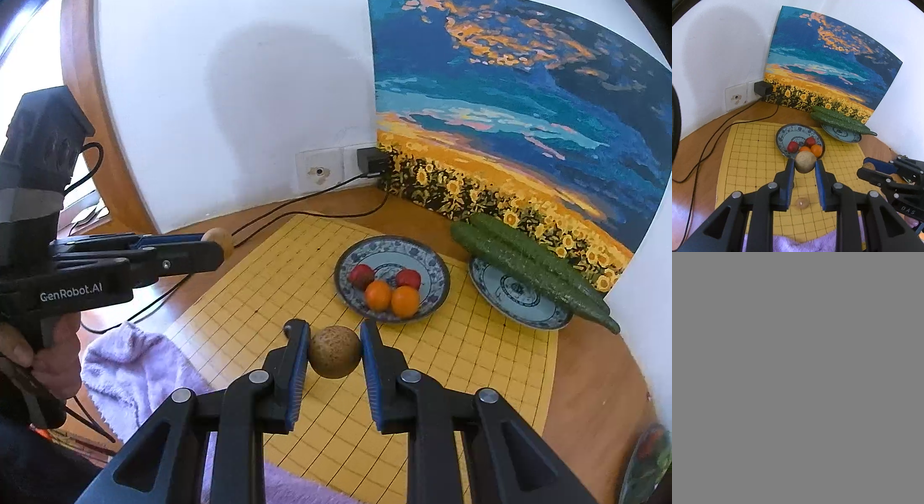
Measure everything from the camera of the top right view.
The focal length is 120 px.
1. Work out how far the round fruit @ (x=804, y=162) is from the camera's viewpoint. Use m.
0.112 m
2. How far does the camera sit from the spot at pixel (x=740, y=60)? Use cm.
29.5 cm
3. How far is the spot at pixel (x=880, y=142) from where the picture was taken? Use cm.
49.8 cm
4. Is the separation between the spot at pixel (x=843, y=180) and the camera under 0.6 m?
yes
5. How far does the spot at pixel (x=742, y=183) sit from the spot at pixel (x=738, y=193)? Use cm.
19.0 cm
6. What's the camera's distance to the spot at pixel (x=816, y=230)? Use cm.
17.3 cm
